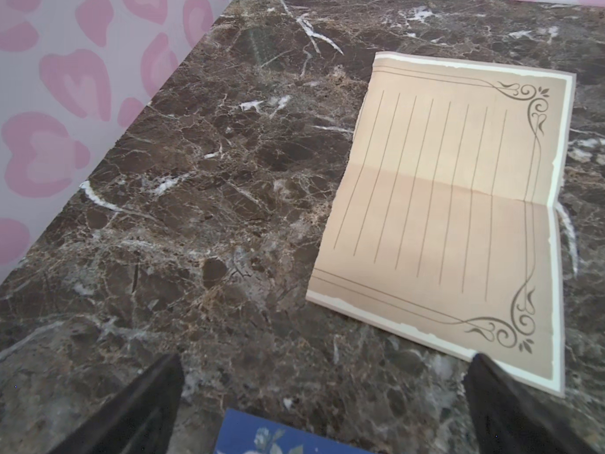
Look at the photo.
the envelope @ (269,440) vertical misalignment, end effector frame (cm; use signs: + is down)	+6
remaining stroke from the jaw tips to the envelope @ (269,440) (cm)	1
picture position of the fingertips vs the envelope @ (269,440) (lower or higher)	higher
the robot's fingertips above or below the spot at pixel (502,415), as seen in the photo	above
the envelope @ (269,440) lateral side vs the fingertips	left
